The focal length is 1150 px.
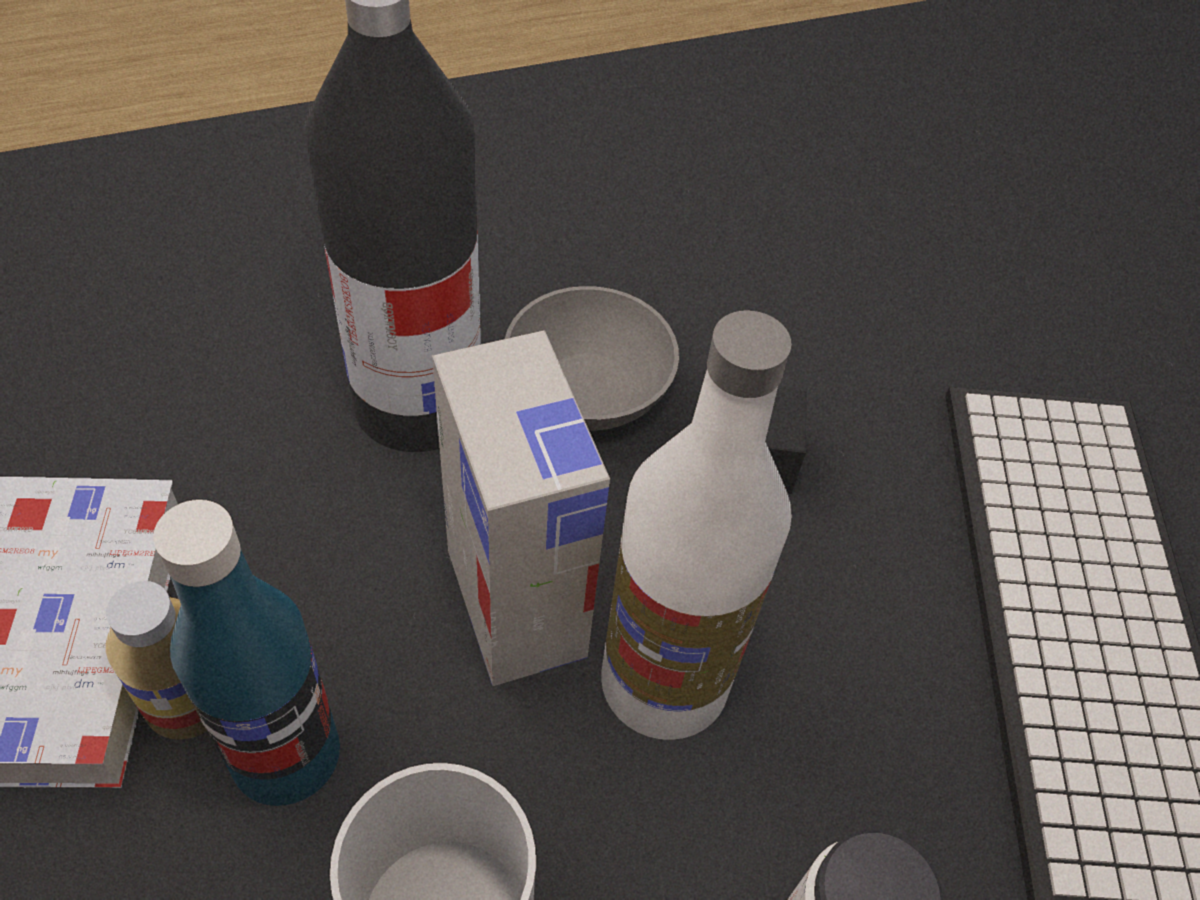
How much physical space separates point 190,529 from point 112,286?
45.3cm

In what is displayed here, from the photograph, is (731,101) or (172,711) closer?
(172,711)

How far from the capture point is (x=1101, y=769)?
645 millimetres

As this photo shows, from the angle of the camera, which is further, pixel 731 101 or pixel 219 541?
pixel 731 101

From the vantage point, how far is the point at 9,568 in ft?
2.15

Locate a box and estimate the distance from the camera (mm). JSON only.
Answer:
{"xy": [520, 502], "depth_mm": 522}

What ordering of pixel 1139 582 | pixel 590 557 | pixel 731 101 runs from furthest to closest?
pixel 731 101, pixel 1139 582, pixel 590 557

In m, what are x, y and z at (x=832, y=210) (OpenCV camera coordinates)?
(0.189, -0.195, 0.933)

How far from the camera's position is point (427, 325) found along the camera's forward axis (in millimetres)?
669

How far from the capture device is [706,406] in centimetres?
46.0

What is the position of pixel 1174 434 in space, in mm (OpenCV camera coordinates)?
(409, -11, 816)

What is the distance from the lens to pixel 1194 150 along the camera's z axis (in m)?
1.01

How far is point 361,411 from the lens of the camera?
2.469ft

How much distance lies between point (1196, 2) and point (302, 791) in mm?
1123

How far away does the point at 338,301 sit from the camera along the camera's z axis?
67.6 centimetres

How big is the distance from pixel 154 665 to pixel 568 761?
228 millimetres

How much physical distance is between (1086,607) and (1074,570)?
26mm

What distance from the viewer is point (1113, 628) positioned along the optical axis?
0.70m
